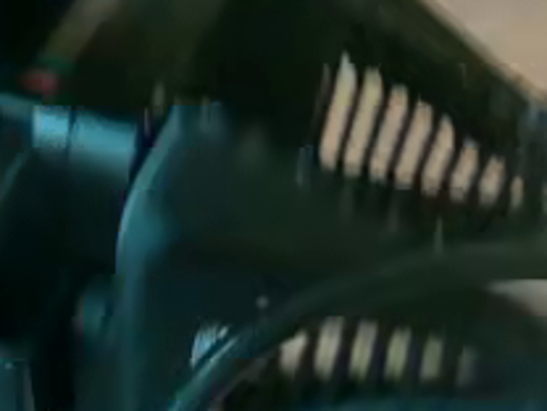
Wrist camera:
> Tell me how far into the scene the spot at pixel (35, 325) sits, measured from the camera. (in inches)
about 4.6 in
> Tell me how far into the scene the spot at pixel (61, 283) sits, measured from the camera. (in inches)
about 4.6 in
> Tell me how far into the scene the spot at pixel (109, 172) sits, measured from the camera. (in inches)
about 4.2 in
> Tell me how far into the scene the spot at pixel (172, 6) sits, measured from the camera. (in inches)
about 4.9 in
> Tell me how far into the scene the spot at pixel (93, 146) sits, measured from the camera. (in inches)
about 4.3 in
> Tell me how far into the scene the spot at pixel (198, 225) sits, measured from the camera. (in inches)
about 4.2 in
